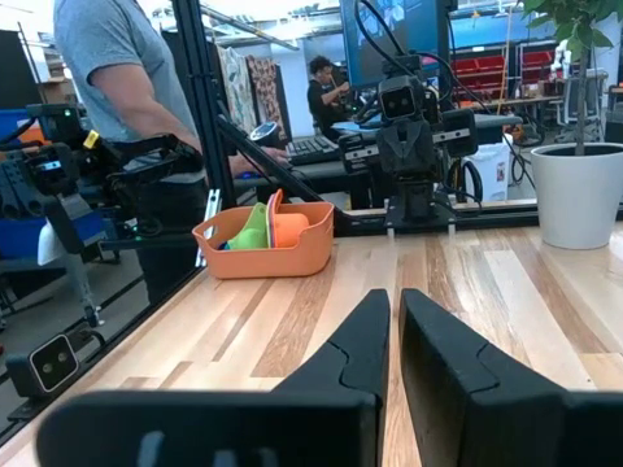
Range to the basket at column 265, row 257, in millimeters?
About 624 mm from the camera.

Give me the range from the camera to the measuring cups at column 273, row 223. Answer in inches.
25.3 in, roughly.

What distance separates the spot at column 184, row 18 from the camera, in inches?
Depth: 28.3 in.

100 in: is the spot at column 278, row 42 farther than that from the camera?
Yes

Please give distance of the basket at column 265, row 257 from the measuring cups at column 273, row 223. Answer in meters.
I get 0.053 m.

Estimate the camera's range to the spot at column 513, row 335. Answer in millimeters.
The spot at column 513, row 335 sits about 411 mm away.

